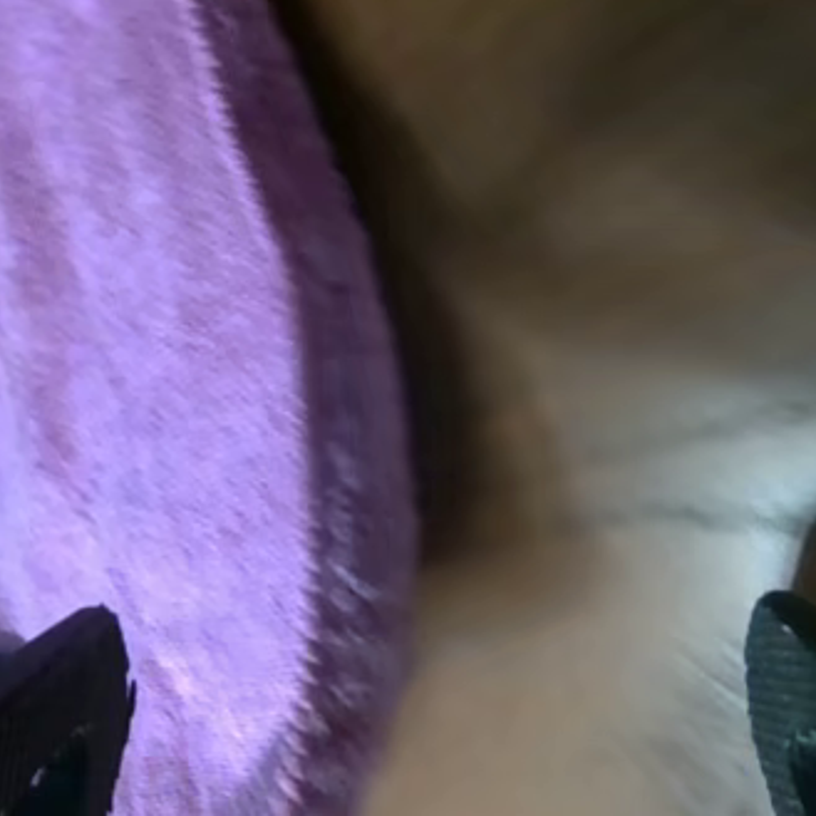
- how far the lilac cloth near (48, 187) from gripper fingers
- 13.9 cm.
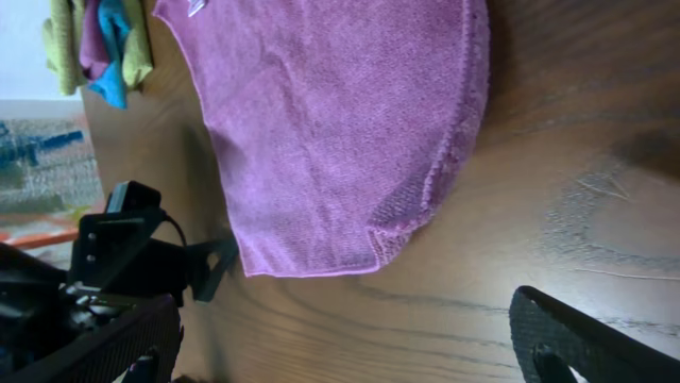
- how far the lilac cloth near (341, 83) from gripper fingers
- 15.5 cm.
